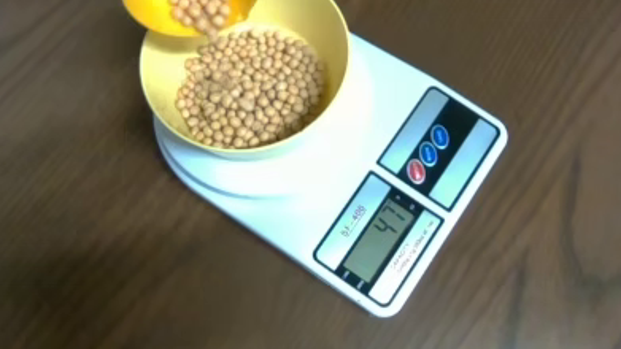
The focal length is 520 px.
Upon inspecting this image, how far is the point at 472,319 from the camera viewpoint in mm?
311

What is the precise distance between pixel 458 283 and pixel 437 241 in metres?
0.03

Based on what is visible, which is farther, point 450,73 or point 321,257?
point 450,73

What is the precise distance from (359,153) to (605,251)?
164 mm

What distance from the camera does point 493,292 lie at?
12.48 inches

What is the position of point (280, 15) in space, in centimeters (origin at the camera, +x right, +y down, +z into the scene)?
(-2.0, -10.0, 33.3)

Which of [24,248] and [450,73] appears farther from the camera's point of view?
[450,73]

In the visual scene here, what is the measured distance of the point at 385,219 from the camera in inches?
12.55

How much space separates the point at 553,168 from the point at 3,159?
1.253 feet

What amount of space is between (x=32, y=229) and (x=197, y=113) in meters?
0.15

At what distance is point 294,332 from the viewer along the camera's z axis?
311 millimetres

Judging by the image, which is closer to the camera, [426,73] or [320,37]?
[320,37]

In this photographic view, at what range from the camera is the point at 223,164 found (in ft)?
1.01

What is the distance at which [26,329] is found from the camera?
0.32 meters

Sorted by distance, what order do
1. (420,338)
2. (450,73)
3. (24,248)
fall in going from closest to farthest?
(420,338), (24,248), (450,73)

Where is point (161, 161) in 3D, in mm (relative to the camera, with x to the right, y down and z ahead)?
(-105, -9, 359)

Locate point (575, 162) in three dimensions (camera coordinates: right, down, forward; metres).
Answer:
(0.174, -0.007, 0.348)

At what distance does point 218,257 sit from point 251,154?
0.291 feet

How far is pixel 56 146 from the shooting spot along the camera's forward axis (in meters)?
0.37

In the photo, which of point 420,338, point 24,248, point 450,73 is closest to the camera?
point 420,338

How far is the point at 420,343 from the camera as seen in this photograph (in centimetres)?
30.6

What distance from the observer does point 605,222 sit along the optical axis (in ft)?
1.09

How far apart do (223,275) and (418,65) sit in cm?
20.2
